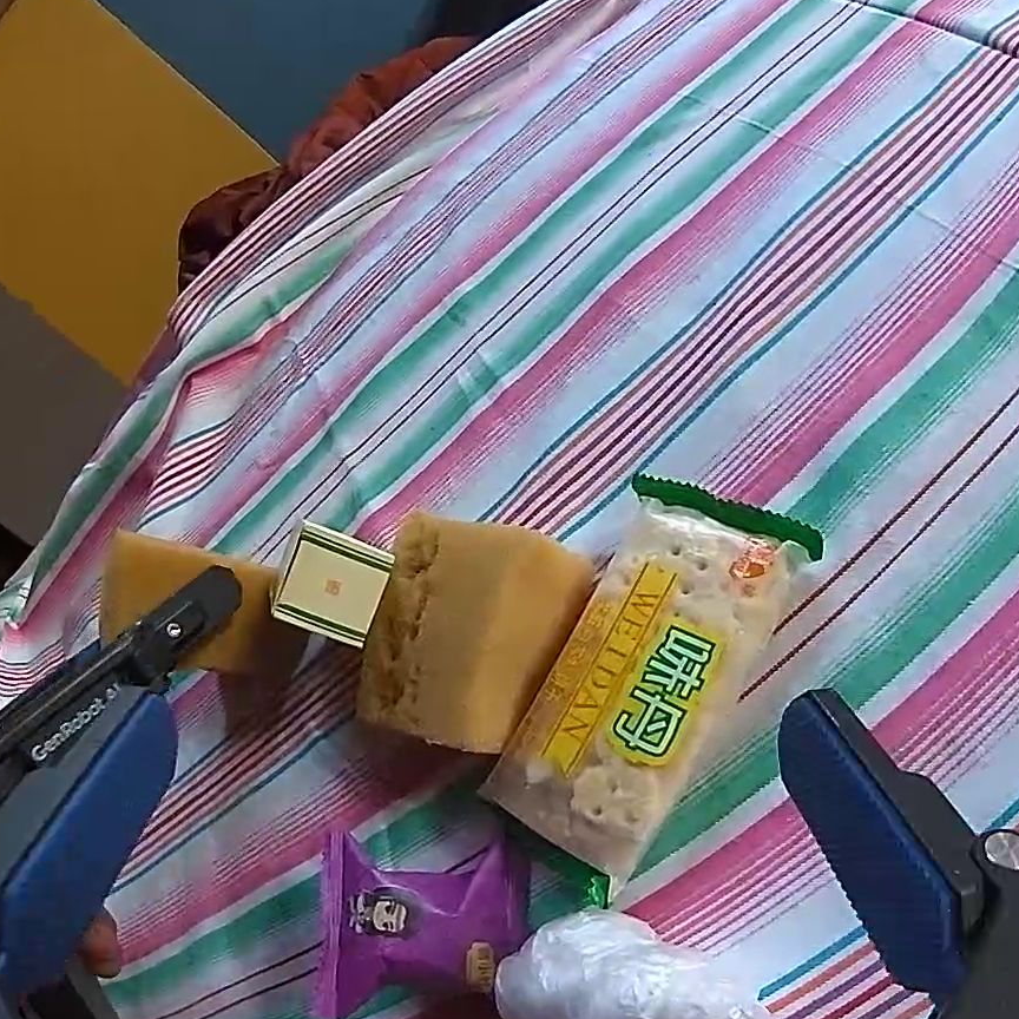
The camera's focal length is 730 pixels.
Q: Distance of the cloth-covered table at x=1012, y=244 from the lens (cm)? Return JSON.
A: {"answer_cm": 17.4}
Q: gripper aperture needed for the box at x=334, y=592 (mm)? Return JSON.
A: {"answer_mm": 31}
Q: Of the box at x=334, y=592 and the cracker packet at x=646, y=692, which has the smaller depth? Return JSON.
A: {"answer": "cracker packet"}
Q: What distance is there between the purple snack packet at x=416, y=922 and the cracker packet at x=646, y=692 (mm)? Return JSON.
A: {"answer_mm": 85}
